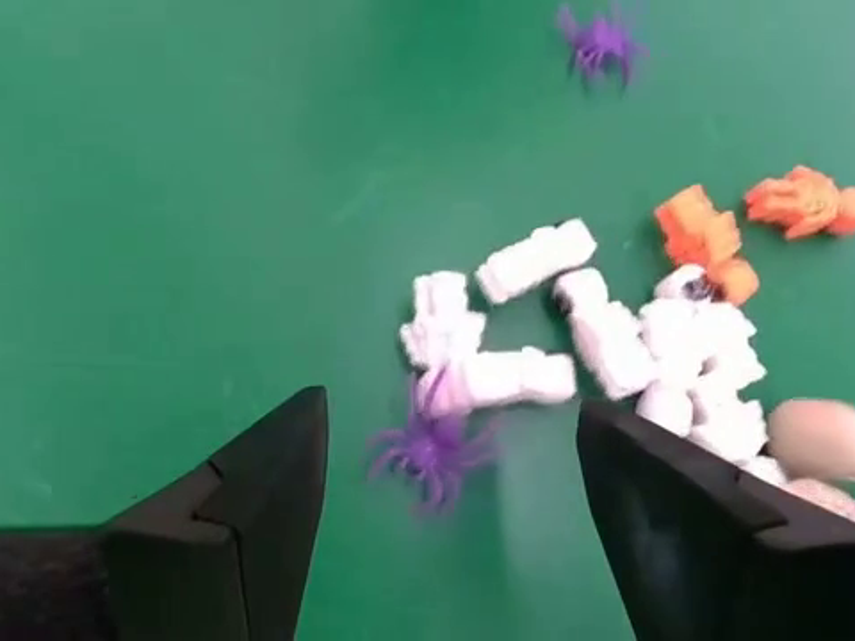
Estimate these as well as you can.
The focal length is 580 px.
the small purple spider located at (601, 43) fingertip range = 6.4 inches.
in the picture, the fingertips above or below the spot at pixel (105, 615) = Above.
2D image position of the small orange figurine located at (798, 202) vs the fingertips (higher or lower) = Higher.
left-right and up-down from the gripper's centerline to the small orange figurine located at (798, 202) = 4.5 inches to the right and 1.1 inches up.
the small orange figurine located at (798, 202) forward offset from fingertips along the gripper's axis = 3.3 inches.
